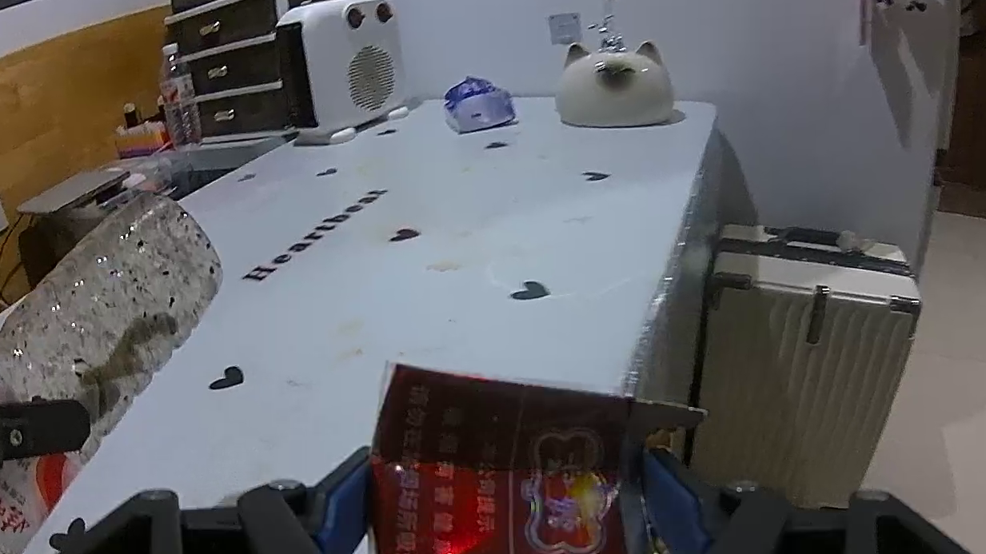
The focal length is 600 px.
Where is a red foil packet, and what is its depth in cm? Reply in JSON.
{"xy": [498, 488], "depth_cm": 12.4}
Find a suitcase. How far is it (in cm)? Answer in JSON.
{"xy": [809, 324], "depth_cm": 83.3}
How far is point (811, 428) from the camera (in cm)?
92.3
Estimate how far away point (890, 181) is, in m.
0.88
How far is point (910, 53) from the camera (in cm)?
75.2
